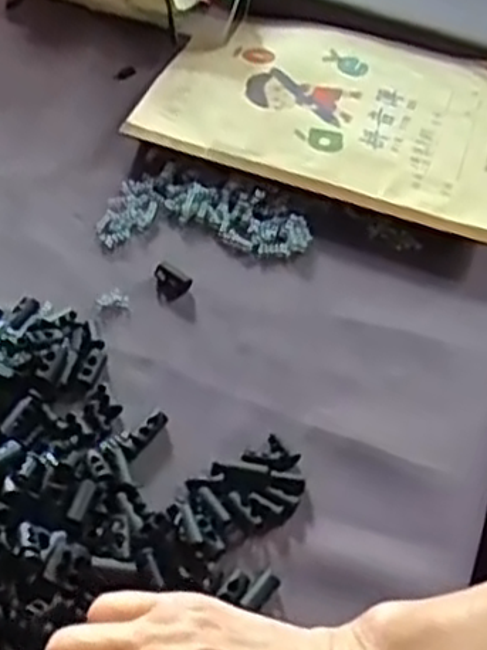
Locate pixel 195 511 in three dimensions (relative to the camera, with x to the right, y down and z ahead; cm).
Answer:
(-2.0, 7.8, 38.9)

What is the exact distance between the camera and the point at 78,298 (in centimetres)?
45.3

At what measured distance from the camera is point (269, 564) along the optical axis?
380mm

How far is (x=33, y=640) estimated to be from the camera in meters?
0.340

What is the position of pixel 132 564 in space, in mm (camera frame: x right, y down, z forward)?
(-43, 94, 364)

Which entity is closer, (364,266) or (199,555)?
(199,555)

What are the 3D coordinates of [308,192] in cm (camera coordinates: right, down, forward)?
(3.5, -7.1, 49.6)

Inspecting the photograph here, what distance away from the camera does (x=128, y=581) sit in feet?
1.177

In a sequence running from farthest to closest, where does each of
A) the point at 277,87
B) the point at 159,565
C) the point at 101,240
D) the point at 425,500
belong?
the point at 277,87 > the point at 101,240 > the point at 425,500 > the point at 159,565

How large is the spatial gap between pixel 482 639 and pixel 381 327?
188 millimetres

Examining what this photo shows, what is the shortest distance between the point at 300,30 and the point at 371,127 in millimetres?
94

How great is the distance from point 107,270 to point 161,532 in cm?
15.0

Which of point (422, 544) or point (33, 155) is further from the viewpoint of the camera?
point (33, 155)

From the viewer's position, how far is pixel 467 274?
48.0 cm

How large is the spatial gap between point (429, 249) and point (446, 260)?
1.1cm

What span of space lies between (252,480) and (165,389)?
0.061m

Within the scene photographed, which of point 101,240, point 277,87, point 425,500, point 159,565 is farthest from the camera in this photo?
point 277,87

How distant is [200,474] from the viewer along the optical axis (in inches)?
15.71

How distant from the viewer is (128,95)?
1.781 feet

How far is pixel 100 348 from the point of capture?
1.420ft

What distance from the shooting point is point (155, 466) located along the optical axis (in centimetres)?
40.1

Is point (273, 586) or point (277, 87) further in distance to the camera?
point (277, 87)

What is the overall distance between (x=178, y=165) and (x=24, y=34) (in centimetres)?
15.6
